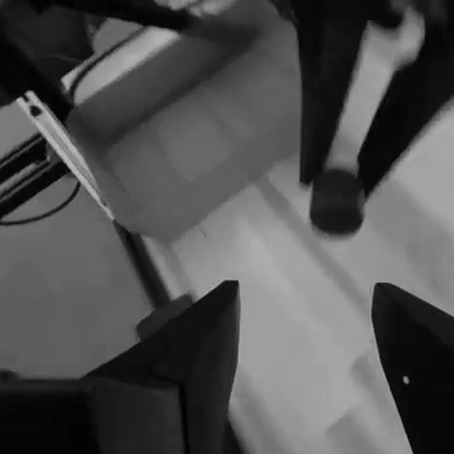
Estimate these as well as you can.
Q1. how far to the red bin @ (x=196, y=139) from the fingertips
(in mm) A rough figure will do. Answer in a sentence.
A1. Distance is 384 mm.

